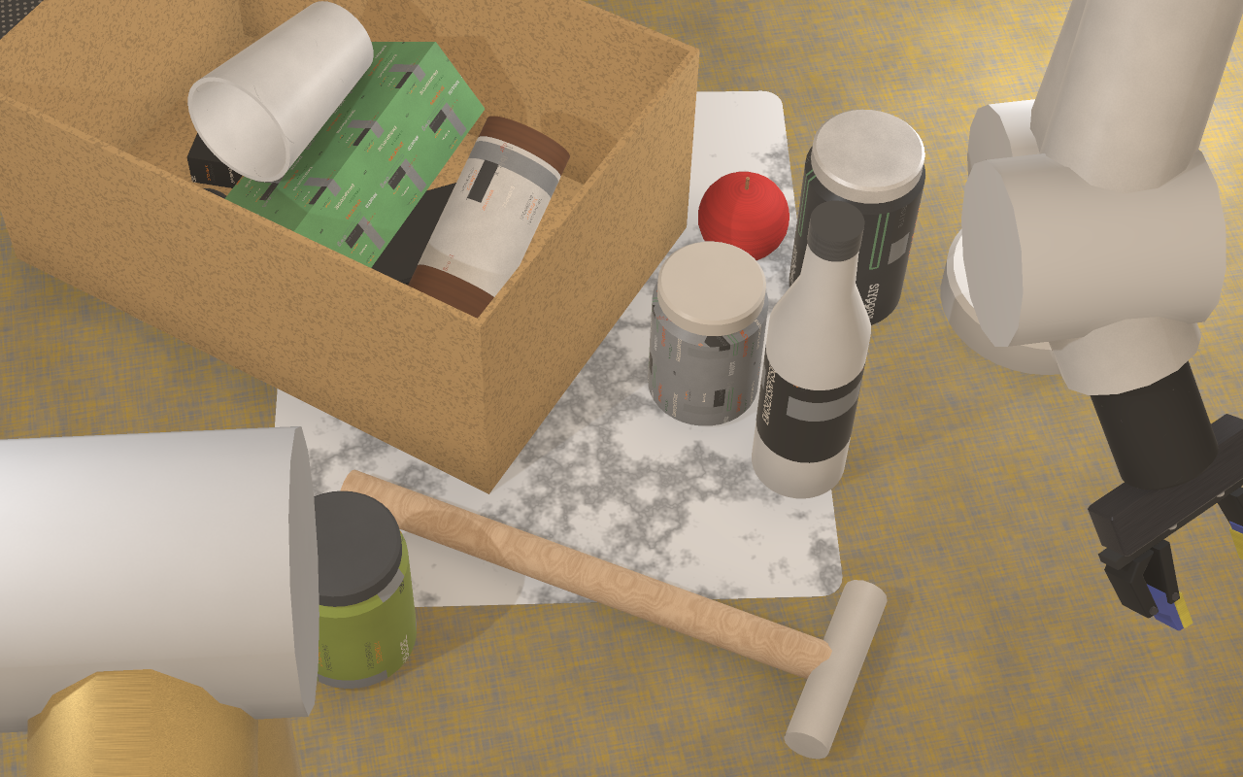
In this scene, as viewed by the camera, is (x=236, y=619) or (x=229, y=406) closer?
(x=236, y=619)

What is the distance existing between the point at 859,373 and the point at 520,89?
1.142 ft

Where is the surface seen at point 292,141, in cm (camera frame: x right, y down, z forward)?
(-20.2, -15.2, 123.9)

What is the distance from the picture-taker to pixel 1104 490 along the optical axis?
1285mm

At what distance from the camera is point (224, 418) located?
1303 mm

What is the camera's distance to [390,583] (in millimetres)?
1126

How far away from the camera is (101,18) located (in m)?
1.342

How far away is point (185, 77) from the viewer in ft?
4.802

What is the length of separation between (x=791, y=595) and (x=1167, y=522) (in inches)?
9.70

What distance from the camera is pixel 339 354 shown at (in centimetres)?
124.2

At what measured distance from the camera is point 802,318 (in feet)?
3.781

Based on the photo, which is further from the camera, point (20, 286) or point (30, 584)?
point (20, 286)

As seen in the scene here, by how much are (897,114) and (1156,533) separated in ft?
1.611

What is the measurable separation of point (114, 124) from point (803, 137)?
0.489 m

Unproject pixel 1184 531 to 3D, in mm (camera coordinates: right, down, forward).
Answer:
(354, 90, 1268)

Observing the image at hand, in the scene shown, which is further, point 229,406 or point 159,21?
point 159,21

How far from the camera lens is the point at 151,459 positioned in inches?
26.51
